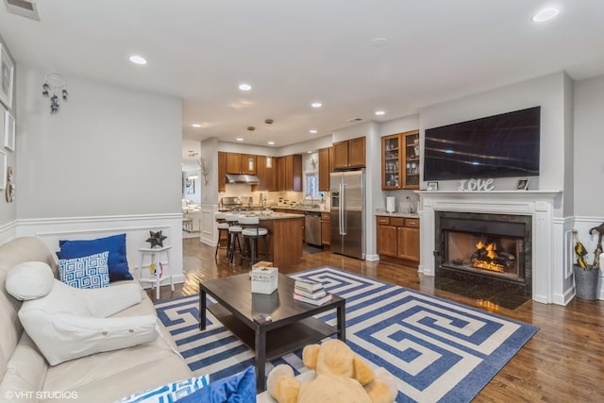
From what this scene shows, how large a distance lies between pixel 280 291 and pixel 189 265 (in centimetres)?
318

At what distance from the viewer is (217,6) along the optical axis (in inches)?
86.9

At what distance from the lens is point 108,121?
3705mm

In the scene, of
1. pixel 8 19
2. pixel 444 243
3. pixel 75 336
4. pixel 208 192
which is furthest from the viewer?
pixel 208 192

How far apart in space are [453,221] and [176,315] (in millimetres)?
3771

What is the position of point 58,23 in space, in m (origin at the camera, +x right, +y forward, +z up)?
(-1.94, 2.43, 1.42)

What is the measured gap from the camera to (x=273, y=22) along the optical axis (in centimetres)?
241

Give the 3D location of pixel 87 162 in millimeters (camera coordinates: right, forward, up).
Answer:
(-2524, 3584, 455)

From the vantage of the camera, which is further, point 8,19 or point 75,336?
point 8,19

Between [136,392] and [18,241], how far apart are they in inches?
67.8

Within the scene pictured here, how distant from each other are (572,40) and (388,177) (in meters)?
3.22

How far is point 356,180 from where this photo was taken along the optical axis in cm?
575

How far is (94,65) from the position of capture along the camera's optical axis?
319cm

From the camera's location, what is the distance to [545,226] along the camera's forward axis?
11.5ft

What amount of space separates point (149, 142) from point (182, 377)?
3.39 metres

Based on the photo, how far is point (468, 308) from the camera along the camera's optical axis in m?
3.28

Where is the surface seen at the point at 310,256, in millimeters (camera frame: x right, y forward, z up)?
(158, 6000, -1077)

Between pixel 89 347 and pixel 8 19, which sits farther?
pixel 8 19

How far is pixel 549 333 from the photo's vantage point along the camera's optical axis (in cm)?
270

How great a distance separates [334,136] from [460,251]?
10.7 ft

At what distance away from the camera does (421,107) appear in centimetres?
472

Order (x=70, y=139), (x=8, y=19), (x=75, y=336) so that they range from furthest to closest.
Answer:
(x=70, y=139)
(x=8, y=19)
(x=75, y=336)
